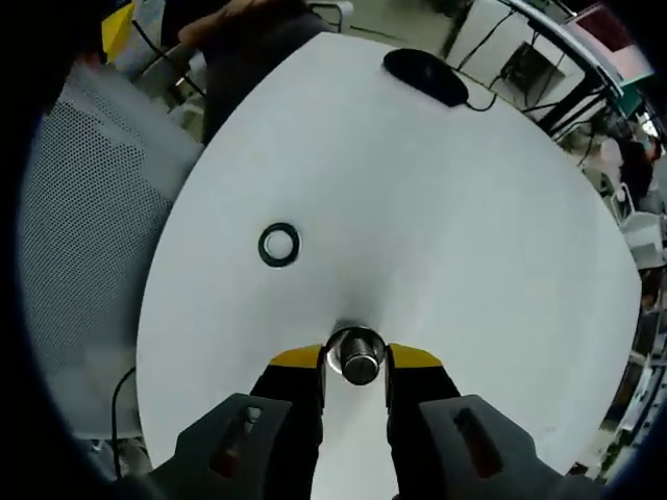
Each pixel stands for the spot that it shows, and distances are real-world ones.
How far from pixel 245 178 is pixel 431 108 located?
0.697ft

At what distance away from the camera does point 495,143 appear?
19.8 cm

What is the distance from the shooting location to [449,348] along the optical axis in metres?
0.163

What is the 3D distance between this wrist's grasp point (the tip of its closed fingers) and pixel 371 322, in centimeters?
3.8

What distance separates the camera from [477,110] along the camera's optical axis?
0.670ft

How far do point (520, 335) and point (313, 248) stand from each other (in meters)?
0.231

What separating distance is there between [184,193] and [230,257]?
9.4 cm

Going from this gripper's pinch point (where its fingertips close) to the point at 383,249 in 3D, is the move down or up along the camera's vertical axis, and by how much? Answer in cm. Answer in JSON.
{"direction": "up", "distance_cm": 5.5}

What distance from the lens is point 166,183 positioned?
0.164 metres

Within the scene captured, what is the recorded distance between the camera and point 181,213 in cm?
17.2

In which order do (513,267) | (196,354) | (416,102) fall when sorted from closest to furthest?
(196,354), (513,267), (416,102)

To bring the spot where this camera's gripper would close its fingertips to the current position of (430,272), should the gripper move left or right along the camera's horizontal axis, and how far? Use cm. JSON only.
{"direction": "right", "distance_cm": 5.8}

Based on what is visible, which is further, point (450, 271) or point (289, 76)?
point (289, 76)

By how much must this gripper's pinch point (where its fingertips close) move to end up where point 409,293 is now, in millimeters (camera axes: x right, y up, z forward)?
(38, 20, 42)

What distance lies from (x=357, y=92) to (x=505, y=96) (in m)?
0.252

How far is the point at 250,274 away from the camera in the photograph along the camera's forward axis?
16.7cm

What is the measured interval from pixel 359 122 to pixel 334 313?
0.178 meters

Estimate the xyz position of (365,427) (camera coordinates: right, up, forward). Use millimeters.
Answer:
(16, -162, 150)

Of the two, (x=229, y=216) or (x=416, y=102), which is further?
(x=416, y=102)

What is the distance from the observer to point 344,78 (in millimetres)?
202

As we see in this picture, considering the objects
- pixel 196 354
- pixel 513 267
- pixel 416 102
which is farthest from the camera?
pixel 416 102

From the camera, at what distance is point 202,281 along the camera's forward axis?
0.537ft

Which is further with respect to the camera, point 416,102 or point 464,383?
point 416,102

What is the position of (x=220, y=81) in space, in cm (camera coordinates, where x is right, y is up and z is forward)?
(-39.9, 52.3, 44.9)

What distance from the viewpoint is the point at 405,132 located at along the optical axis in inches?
7.56

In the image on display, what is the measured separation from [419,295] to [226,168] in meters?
0.211

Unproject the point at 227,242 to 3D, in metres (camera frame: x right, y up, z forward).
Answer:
(-0.104, 0.006, 0.170)
